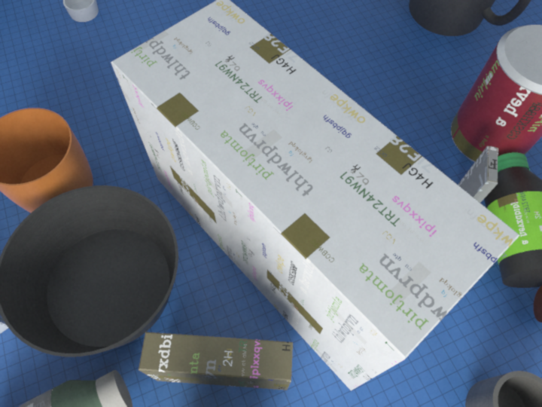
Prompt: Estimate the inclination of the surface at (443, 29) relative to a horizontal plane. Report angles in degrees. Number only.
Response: 85

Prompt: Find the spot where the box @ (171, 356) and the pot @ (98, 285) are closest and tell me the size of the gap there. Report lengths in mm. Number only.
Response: 4

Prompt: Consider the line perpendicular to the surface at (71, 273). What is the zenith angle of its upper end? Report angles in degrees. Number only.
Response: 0

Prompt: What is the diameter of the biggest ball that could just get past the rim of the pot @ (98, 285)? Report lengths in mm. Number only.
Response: 125

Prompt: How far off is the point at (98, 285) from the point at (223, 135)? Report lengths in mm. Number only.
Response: 189

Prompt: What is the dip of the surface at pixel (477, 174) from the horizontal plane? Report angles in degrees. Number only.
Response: 90

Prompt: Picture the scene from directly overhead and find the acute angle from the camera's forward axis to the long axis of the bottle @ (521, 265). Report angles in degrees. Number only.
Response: 1

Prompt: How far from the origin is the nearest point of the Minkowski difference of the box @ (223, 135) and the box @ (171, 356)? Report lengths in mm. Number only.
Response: 18

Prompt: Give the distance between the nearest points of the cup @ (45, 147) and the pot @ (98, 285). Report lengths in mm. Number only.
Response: 13

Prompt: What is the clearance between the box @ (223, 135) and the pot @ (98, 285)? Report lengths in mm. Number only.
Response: 24

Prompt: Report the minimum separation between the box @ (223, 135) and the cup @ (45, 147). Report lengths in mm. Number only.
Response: 55

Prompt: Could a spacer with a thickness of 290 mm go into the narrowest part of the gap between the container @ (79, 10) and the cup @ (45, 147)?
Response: no

